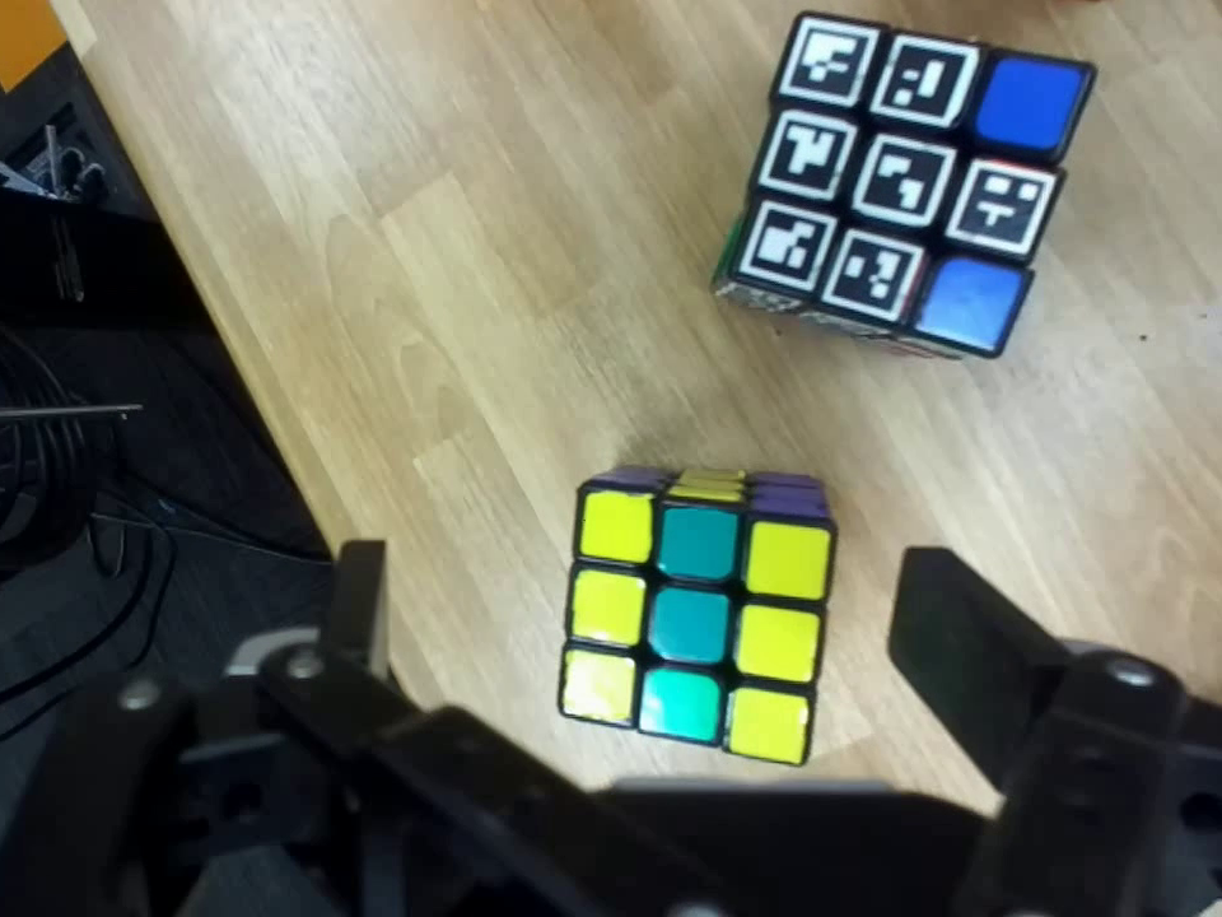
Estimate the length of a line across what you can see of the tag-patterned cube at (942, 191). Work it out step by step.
Actual span ≈ 5.2 cm
Edges: (763, 137), (1046, 223)
Span in pixels = sqrt((1046 - 763)^2 + (223 - 137)^2) = 296 px
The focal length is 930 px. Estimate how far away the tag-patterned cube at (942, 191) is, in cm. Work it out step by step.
Distance = focal length * actual span / span in pixels = 930 * 5.2 / 296 = 16.3 cm
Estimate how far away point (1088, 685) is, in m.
0.113
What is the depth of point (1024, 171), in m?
0.165
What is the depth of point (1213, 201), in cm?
20.7
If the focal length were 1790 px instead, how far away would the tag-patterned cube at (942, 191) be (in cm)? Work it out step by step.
Distance = focal length * actual span / span in pixels = 1790 * 5.2 / 296 = 31.4 cm
